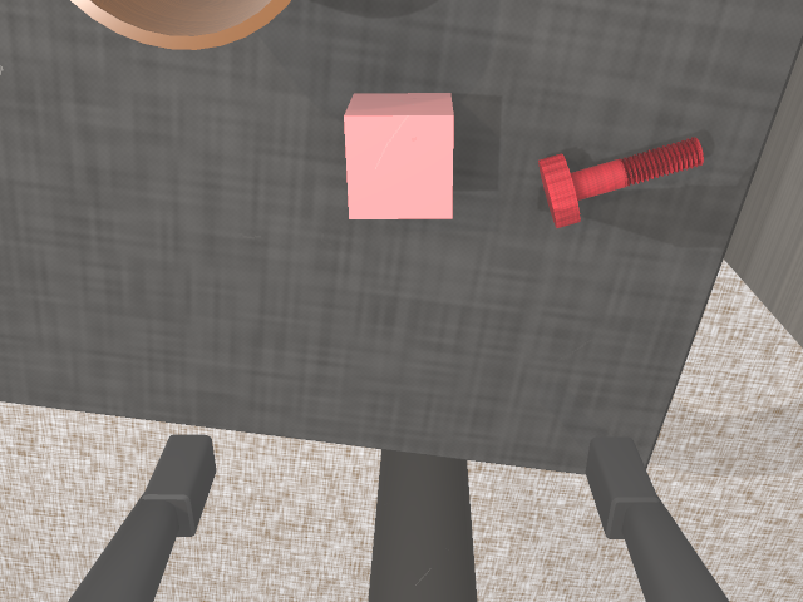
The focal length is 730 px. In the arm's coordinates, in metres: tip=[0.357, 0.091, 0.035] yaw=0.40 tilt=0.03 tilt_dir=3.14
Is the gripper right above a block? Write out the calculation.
Block: pixel (399, 156)
Where the gripper would land: (413, 209)
Gap right in the picture ≈ -0.005 m
Gap up in the picture ≈ 0.017 m
Picture right, in the arm's axes = (cos(yaw), sin(yaw)) = (cos(0.40), sin(0.40)) = (0.921, 0.389)
Picture up, in the arm's axes = (-sin(yaw), cos(yaw)) = (-0.389, 0.921)
Move = gap right × picture right + gap up × picture up = -0.005 × (0.921, 0.389) + 0.017 × (-0.389, 0.921) = (-0.011, 0.014) m
Goal = tip + move = (0.357, 0.091) + (-0.011, 0.014) = (0.346, 0.105) m
Distance to move = √((-0.011)² + 0.014²) = 0.018 m
Lined up (within 0.02 m)? 0.018 < 0.02, so yes
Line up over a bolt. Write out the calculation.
Bolt: pixel (610, 176)
Where the gripper would land: (413, 209)
Gap right in the picture ≈ 0.065 m
Gap up in the picture ≈ 0.006 m
Picture right, in the arm's axes = (cos(yaw), sin(yaw)) = (cos(0.40), sin(0.40)) = (0.921, 0.389)
Picture up, in the arm's axes = (-sin(yaw), cos(yaw)) = (-0.389, 0.921)
Move = gap right × picture right + gap up × picture up = 0.065 × (0.921, 0.389) + 0.006 × (-0.389, 0.921) = (0.058, 0.031) m
Goal = tip + move = (0.357, 0.091) + (0.058, 0.031) = (0.415, 0.122) m
Distance to move = √(0.058² + 0.031²) = 0.066 m
Lined up before the move (within 0.02 m)? 0.066 ≥ 0.02, so no
